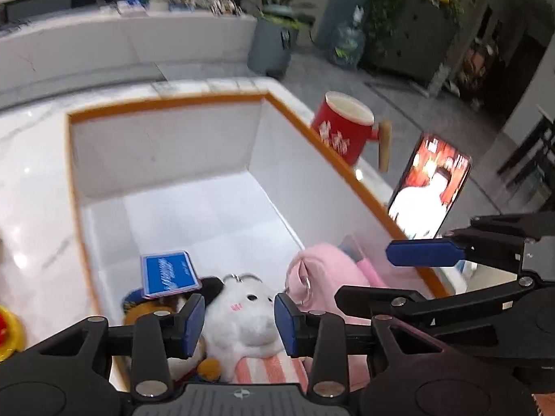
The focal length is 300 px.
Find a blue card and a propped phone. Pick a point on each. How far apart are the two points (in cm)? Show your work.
Blue card: pixel (170, 274), depth ≈ 21.7 cm
Propped phone: pixel (431, 188), depth ≈ 28.0 cm
Difference across the image ≈ 26.9 cm
Depth difference = 28.0 − 21.7 = 6.3 cm
Distance = √(difference across the image² + depth difference²) = √(26.9² + 6.3²) = 27.6 cm
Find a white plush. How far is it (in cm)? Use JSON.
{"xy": [244, 317], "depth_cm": 19.2}
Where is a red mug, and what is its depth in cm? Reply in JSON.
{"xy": [345, 128], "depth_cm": 39.8}
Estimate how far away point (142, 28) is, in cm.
129.3
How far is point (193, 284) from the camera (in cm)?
20.7
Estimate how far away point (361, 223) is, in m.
0.255
